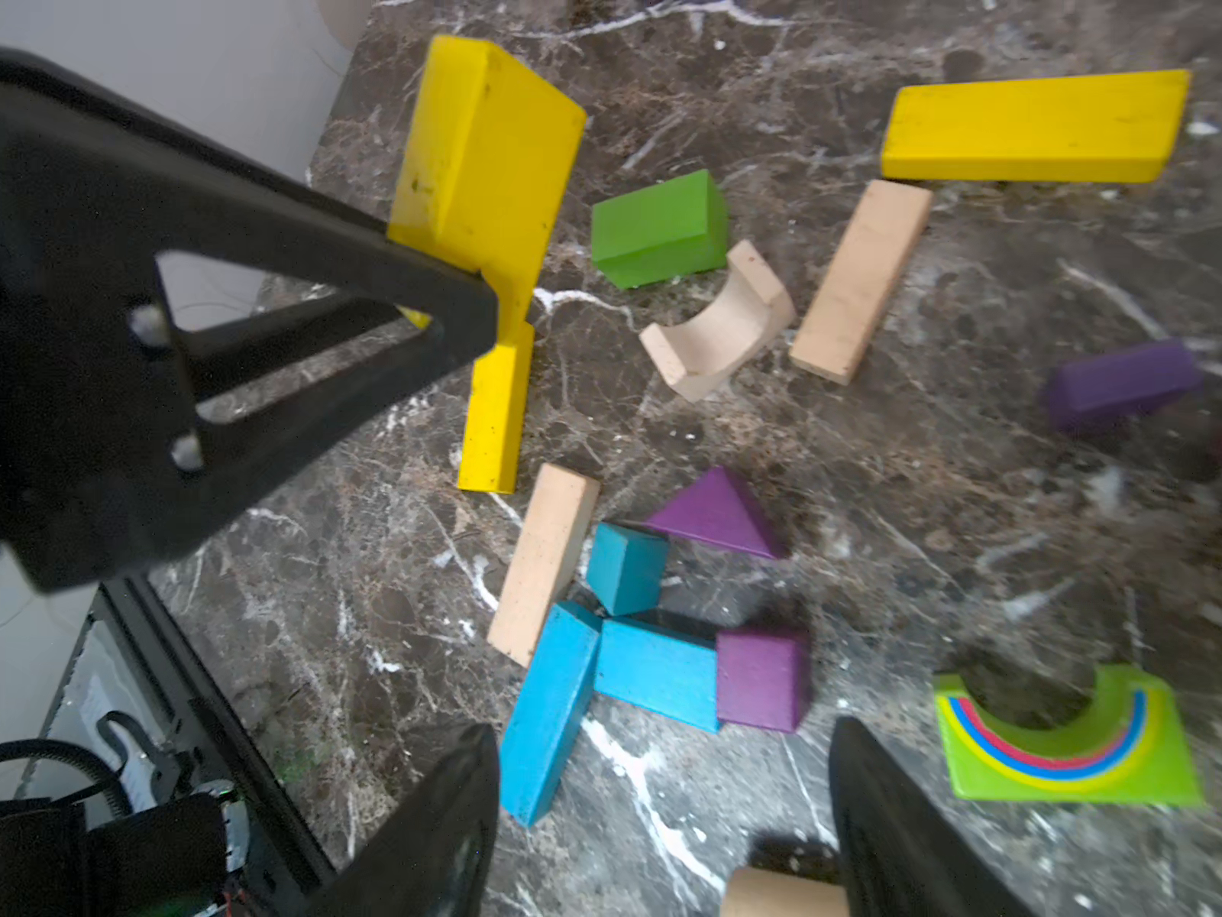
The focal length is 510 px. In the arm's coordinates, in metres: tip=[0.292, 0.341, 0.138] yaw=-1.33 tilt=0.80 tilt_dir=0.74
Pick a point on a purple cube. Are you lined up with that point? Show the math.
Purple cube: pixel (762, 678)
Going straight down, the gripper lands at: (787, 669)
Gap right in the image ≈ -0.009 m
Gap up in the image ≈ -0.003 m
Image right, in the arm's axes = (cos(yaw), sin(yaw)) = (cos(-1.33), sin(-1.33)) = (0.238, -0.971)
Image up, in the arm's axes = (-sin(yaw), cos(yaw)) = (0.971, 0.238)
Move = gap right * image right + gap up * image up = -0.009 * (0.238, -0.971) + (-0.003) * (0.971, 0.238) = (-0.005, 0.008) m
Target = tip + move = (0.292, 0.341) + (-0.005, 0.008) = (0.287, 0.349) m
Length of the move = sqrt((-0.005)^2 + 0.008^2) = 0.009 m
Lined up (within 0.02 m)? 0.009 < 0.02, so yes
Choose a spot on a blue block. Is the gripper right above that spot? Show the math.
Blue block: pixel (659, 670)
Going straight down, the gripper lands at: (787, 669)
Gap right in the image ≈ -0.057 m
Gap up in the image ≈ -0.007 m
Image right, in the arm's axes = (cos(yaw), sin(yaw)) = (cos(-1.33), sin(-1.33)) = (0.238, -0.971)
Image up, in the arm's axes = (-sin(yaw), cos(yaw)) = (0.971, 0.238)
Move = gap right * image right + gap up * image up = -0.057 * (0.238, -0.971) + (-0.007) * (0.971, 0.238) = (-0.020, 0.054) m
Target = tip + move = (0.292, 0.341) + (-0.020, 0.054) = (0.272, 0.395) m
Length of the move = sqrt((-0.020)^2 + 0.054^2) = 0.058 m
Lined up (within 0.02 m)? 0.058 >= 0.02, so no
